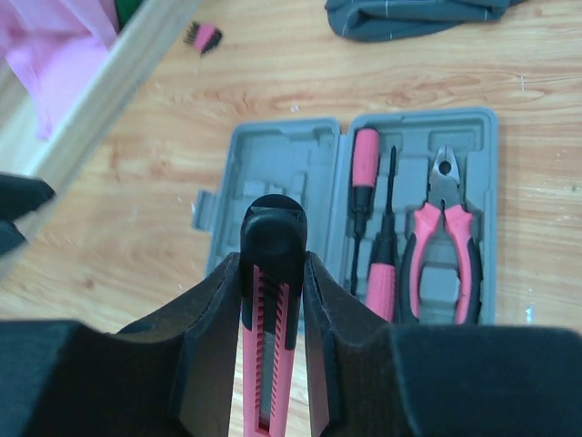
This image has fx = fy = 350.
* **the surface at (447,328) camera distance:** 3 centimetres
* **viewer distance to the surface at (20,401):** 3 centimetres
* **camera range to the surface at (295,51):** 41 centimetres
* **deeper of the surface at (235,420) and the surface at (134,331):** The surface at (235,420)
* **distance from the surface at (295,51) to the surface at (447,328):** 42 centimetres
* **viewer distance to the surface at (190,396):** 7 centimetres
